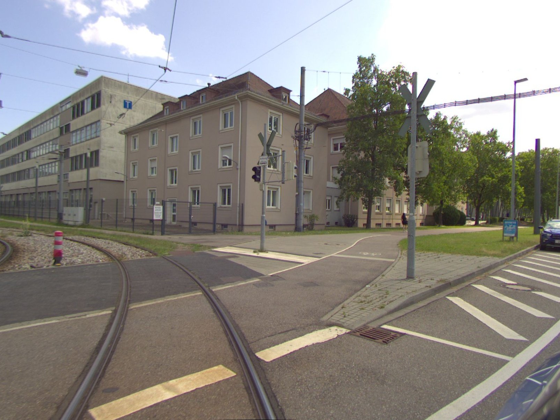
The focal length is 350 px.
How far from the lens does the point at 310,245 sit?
14.7m

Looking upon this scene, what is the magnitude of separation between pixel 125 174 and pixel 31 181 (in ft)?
130

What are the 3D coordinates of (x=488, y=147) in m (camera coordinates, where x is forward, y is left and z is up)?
(60.19, -34.65, 10.02)

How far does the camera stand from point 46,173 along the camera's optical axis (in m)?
57.7

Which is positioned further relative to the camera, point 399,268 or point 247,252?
point 247,252

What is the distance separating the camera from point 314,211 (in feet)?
107

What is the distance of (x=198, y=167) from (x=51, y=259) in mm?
24509

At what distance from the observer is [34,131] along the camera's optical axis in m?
64.1

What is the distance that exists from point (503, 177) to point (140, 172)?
55.7 metres

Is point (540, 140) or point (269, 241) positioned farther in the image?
point (540, 140)

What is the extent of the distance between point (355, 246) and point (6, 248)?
517 inches

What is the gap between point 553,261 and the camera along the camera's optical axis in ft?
40.9

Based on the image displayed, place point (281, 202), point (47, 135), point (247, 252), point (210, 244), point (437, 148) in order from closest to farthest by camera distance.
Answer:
point (247, 252) < point (210, 244) < point (281, 202) < point (437, 148) < point (47, 135)

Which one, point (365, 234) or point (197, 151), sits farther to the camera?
point (197, 151)

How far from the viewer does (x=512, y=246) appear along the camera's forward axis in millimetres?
15675

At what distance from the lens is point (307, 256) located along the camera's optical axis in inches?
448

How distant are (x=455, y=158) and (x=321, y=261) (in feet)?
140

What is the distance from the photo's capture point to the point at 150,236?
1698 cm

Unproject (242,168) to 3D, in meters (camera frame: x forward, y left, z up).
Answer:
(26.02, 2.88, 3.00)

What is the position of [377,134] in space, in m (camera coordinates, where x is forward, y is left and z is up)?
(31.52, -8.64, 6.49)

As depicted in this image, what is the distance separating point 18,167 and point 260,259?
82.7m

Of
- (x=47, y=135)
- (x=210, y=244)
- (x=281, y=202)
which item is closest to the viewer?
(x=210, y=244)

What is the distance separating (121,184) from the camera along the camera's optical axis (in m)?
45.5
